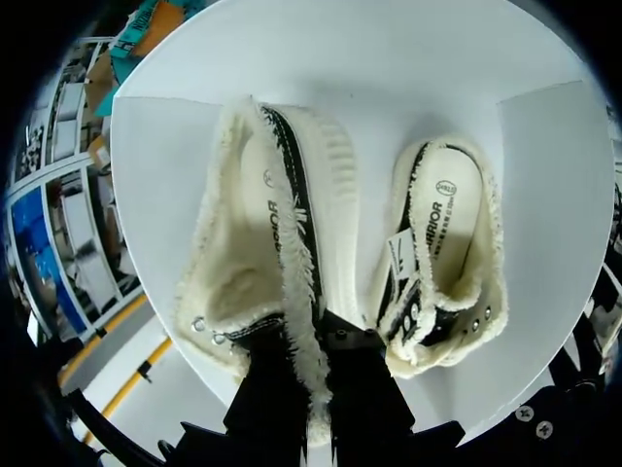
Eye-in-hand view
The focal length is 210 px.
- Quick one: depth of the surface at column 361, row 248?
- 0.205 metres
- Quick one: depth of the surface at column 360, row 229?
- 0.199 metres
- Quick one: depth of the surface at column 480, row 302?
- 0.118 metres
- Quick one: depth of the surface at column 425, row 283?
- 0.117 metres
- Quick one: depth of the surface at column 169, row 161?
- 0.131 metres
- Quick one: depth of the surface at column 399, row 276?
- 0.162 metres
